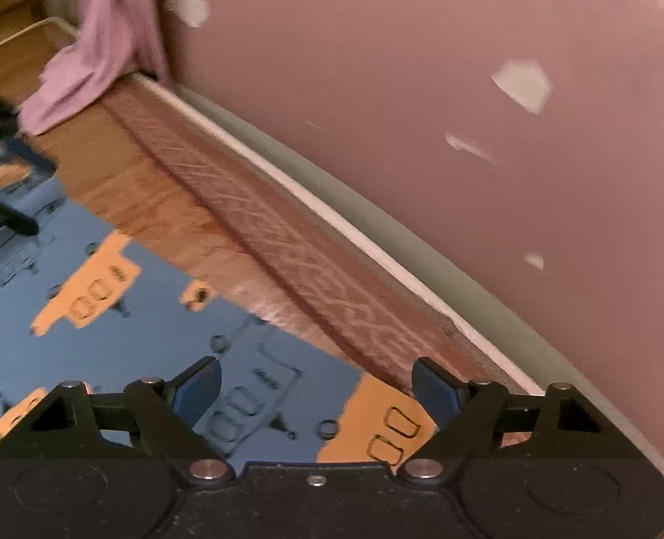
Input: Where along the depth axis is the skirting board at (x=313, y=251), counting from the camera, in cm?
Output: 21.2 centimeters
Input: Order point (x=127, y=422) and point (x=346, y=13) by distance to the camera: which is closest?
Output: point (x=127, y=422)
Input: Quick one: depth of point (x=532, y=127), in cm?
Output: 15.1 centimeters
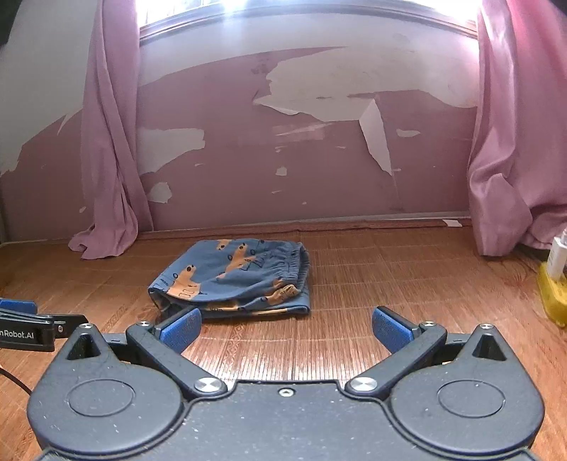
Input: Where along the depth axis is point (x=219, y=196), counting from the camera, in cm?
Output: 66.7 centimeters
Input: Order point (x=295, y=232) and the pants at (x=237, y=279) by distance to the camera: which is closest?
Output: the pants at (x=237, y=279)
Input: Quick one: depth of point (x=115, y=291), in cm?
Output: 38.9 centimeters
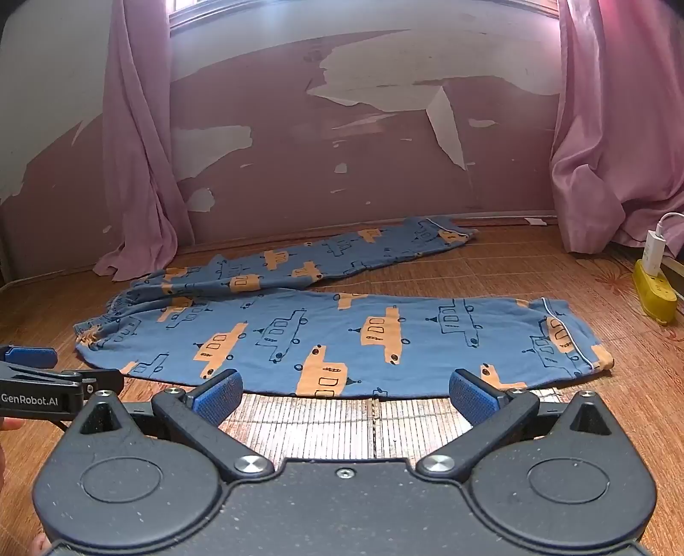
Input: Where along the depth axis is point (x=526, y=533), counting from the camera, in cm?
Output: 3.4 centimeters
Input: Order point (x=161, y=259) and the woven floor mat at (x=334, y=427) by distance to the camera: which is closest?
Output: the woven floor mat at (x=334, y=427)
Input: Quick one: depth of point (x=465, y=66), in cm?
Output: 54.2 centimeters
